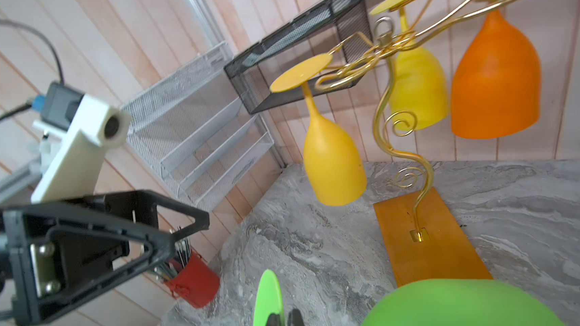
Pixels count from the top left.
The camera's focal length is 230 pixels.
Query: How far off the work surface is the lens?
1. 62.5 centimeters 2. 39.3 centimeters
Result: 2. 39.3 centimeters
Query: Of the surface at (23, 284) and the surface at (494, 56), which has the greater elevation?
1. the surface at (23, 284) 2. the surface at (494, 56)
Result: 1. the surface at (23, 284)
